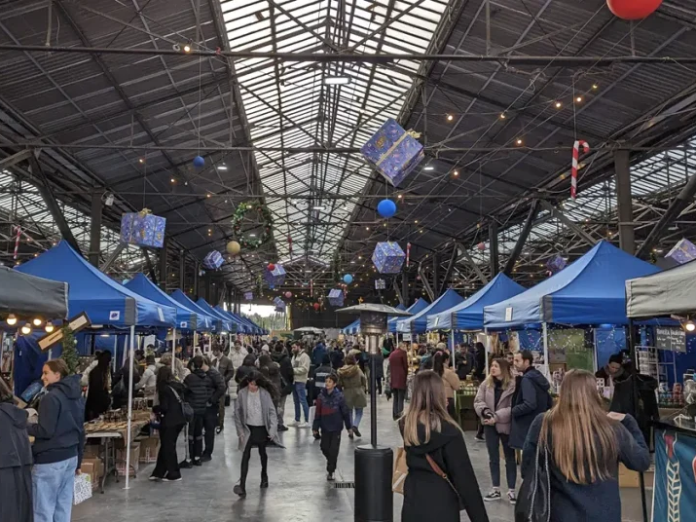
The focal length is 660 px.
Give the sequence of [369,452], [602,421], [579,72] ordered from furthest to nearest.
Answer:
[579,72] → [369,452] → [602,421]

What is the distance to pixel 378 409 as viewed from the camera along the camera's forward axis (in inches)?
659

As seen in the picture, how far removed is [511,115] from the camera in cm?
1294

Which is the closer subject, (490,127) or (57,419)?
(57,419)

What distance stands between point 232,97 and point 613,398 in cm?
806

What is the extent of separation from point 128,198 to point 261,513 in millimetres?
13269

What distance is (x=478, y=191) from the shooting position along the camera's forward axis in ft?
61.4

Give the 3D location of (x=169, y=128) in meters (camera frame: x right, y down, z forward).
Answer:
(-3.63, -2.71, 13.37)

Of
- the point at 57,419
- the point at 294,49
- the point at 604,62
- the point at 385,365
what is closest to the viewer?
the point at 57,419

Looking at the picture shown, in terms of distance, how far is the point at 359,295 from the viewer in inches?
2105

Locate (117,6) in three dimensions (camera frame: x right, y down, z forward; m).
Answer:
(-3.09, -3.41, 8.75)

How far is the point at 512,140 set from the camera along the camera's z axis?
554 inches

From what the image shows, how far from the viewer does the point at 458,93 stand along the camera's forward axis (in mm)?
12579

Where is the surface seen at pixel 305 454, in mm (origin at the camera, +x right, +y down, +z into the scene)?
(-654, 2929, 10050)

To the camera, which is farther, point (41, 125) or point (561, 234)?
point (561, 234)

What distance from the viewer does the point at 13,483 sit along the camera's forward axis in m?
4.07

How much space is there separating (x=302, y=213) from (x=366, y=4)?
17.2 metres

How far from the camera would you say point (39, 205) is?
18.9 m

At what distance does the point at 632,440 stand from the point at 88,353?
13392 millimetres

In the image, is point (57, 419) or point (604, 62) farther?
point (604, 62)

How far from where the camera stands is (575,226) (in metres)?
14.3

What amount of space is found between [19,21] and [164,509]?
6.26 meters

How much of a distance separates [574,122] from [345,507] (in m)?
8.28
